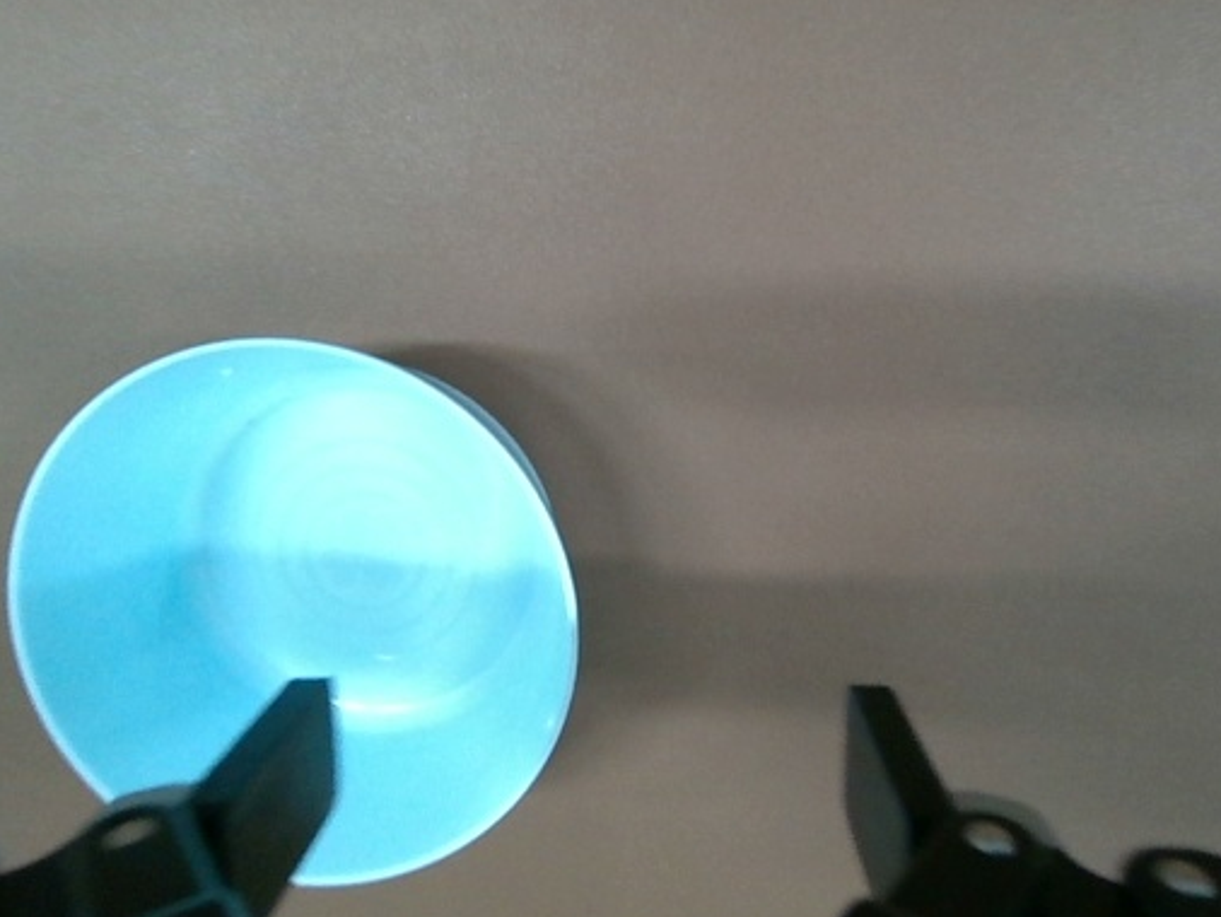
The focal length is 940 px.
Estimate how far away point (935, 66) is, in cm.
21.2
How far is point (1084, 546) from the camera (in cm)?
22.9
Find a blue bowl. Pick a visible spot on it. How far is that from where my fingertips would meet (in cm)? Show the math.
Where the fingertips would meet: pixel (598, 710), depth ≈ 16.4 cm
Blue bowl: pixel (264, 512), depth ≈ 22.8 cm
Ahead = object depth - fingertip depth = 22.8 - 16.4 = 6.4 cm
Right of the fingertips ≈ -8.6 cm
Down from the fingertips ≈ -2.5 cm
Total distance = √(ahead² + right² + down²) = √(6.4² + (-8.6)² + (-2.5)²) = 11.0 cm
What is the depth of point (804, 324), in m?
0.22
